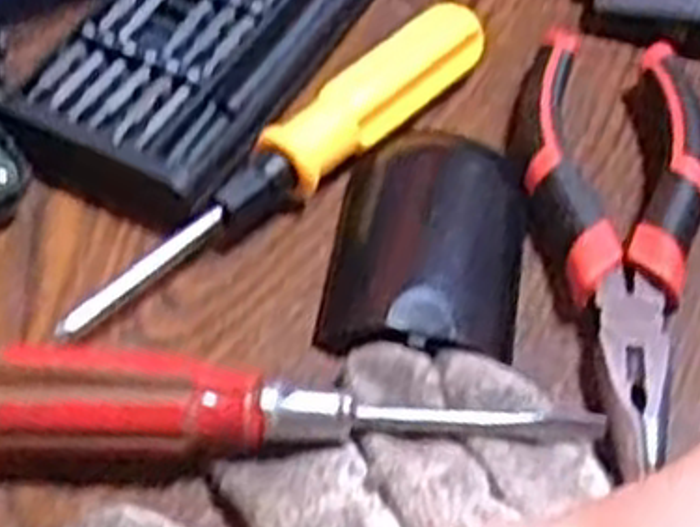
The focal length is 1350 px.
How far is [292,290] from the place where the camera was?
0.350 m

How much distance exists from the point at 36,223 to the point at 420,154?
105 millimetres

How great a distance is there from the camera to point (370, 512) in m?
0.294

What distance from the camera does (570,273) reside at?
0.349m

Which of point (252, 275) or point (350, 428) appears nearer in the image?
point (350, 428)

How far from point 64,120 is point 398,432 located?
12.6 centimetres

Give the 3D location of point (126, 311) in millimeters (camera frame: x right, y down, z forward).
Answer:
(-56, 12, 338)

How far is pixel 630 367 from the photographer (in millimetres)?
327

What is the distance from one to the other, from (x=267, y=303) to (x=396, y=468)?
2.56 inches

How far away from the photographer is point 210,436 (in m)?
0.302

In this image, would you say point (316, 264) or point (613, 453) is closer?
point (613, 453)

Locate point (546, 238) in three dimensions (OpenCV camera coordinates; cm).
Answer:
(5.3, -0.7, 36.0)

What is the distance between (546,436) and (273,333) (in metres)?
0.075

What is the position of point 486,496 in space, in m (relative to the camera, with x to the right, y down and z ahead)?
(0.030, 0.052, 0.298)

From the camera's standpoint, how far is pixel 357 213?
0.366 metres

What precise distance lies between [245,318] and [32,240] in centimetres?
6.1

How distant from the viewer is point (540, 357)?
0.341 m

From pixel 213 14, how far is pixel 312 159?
0.063m

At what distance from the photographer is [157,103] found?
0.368 m

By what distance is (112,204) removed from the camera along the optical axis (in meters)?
0.360

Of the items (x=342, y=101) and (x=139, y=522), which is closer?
(x=139, y=522)
